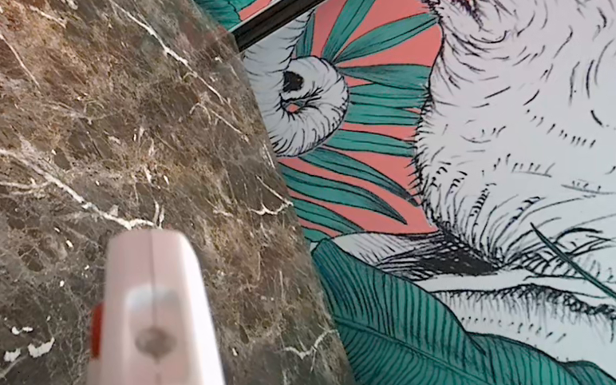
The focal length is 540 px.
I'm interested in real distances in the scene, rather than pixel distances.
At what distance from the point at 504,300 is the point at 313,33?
0.472 metres

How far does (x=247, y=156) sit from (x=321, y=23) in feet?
1.079

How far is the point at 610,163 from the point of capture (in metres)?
0.799

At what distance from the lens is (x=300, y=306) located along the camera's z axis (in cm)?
69.7

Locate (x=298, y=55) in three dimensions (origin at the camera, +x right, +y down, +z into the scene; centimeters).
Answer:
(-2.3, -22.4, 95.8)

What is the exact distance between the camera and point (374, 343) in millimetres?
853

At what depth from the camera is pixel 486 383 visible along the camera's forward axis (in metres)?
0.806

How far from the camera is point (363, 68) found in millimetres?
917

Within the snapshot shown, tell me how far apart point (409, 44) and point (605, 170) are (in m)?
0.292

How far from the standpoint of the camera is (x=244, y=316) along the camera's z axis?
1.783 feet

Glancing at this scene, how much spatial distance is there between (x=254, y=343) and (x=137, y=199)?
0.189 metres

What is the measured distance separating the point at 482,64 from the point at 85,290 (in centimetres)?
69.2

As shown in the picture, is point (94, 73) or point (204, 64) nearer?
point (94, 73)

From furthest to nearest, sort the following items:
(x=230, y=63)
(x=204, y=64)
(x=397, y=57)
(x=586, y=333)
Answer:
(x=397, y=57)
(x=230, y=63)
(x=586, y=333)
(x=204, y=64)

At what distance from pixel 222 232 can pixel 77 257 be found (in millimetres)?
238

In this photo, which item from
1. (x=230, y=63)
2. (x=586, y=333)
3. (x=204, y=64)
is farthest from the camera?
(x=230, y=63)

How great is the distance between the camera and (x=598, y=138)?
0.806 metres

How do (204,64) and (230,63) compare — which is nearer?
(204,64)

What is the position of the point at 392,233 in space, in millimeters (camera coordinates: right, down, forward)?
(110, 53, 868)

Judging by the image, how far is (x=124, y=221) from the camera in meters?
0.404

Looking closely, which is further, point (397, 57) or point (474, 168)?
point (397, 57)

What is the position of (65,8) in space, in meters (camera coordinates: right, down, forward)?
(-0.214, -0.154, 0.434)

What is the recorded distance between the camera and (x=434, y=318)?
83.4 cm
